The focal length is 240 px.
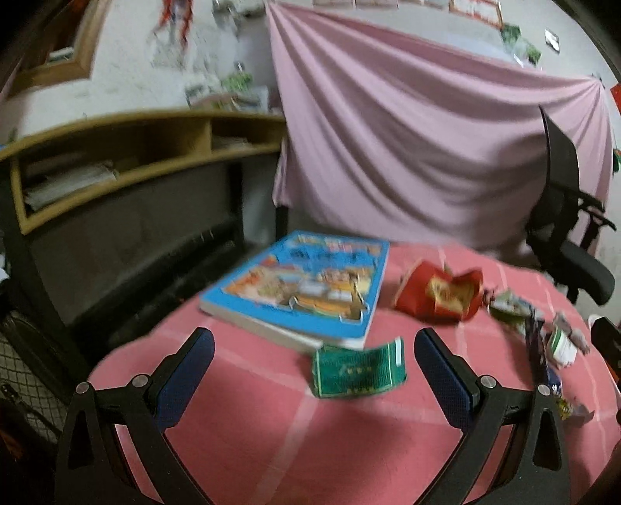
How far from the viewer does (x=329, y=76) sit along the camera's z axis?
2.495ft

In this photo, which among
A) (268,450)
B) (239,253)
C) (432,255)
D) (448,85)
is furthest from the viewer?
(239,253)

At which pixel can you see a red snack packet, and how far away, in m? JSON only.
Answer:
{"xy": [441, 297], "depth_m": 0.179}

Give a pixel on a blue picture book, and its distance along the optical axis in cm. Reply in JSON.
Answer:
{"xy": [307, 288], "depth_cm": 20.1}

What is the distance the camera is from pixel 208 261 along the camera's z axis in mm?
1138

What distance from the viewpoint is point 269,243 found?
4.341 ft

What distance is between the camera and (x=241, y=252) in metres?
1.304

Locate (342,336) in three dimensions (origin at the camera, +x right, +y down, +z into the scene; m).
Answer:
(0.019, 0.046, 0.143)

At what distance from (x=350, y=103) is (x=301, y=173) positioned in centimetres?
36.7

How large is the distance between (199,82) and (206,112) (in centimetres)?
44.5

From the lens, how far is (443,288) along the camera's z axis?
7.15 inches

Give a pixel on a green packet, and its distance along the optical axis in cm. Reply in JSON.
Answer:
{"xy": [359, 369], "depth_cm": 12.6}

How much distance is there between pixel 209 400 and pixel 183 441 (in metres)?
0.033

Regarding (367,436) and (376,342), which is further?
(376,342)

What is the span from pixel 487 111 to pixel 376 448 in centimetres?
114.7

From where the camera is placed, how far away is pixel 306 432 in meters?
0.105

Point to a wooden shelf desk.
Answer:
(117, 155)

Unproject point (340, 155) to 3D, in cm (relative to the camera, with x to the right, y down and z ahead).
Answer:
(11.8, -44.1, 90.8)

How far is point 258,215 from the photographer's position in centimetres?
126.9

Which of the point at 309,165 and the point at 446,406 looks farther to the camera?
the point at 309,165

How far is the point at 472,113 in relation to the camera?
26.42 inches
